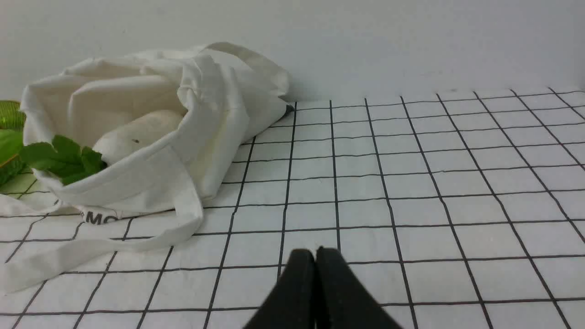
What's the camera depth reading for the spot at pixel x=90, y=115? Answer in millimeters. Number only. 476
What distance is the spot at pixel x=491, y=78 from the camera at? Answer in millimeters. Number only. 596
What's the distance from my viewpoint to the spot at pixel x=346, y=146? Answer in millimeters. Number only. 505
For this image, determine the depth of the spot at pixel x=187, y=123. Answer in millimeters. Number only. 408
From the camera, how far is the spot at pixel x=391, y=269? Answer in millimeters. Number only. 342
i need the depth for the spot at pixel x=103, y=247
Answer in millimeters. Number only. 386
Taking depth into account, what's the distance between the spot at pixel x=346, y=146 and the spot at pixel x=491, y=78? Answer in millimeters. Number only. 256
